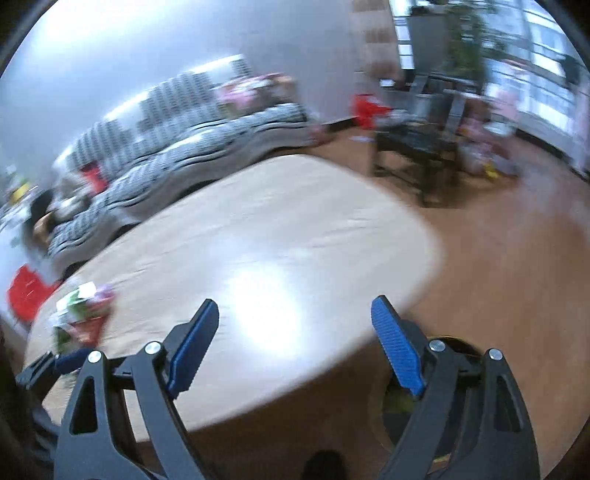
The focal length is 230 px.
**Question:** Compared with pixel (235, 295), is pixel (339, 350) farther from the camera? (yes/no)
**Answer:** no

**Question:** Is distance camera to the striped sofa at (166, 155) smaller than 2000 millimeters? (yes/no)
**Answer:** yes

